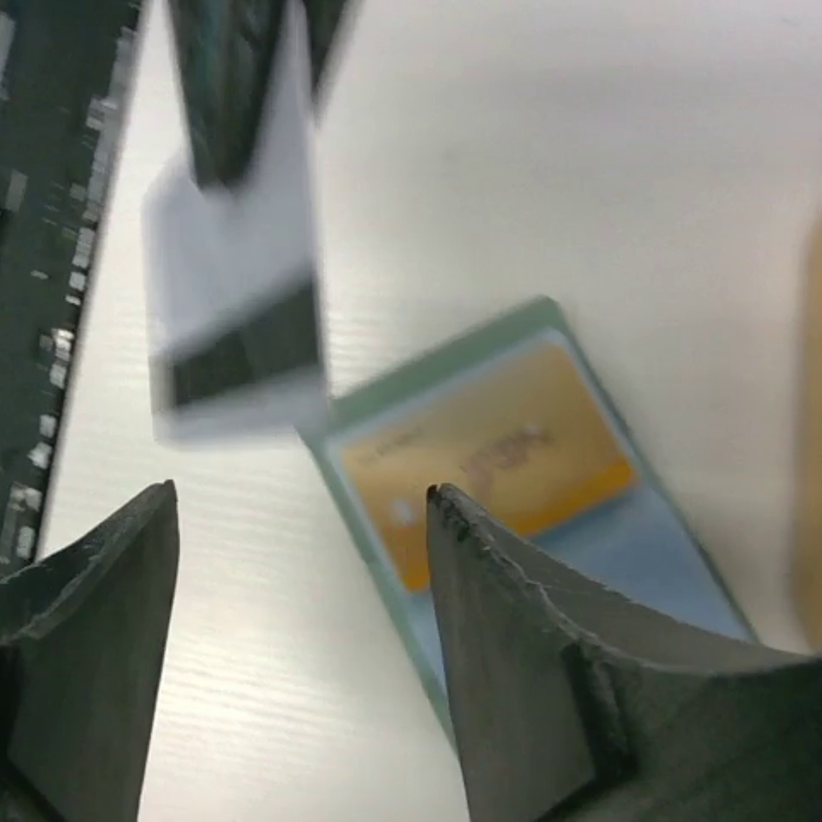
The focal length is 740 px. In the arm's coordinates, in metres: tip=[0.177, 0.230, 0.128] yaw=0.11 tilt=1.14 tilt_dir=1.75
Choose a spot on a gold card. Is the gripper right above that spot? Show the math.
Gold card: at (506, 435)
Where the gripper would land: (349, 542)
Error right in the picture ≈ 0.055 m
Error up in the picture ≈ 0.034 m
Picture right, in the arm's axes = (cos(yaw), sin(yaw)) = (cos(0.11), sin(0.11)) = (0.994, 0.110)
Picture up, in the arm's axes = (-sin(yaw), cos(yaw)) = (-0.110, 0.994)
Move = error right × picture right + error up × picture up = 0.055 × (0.994, 0.110) + 0.034 × (-0.110, 0.994) = (0.051, 0.040) m
New position = tip + move = (0.177, 0.230) + (0.051, 0.040) = (0.228, 0.270) m
Length of the move = √(0.051² + 0.040²) = 0.065 m
Lined up (within 0.02 m)? 0.065 ≥ 0.02, so no
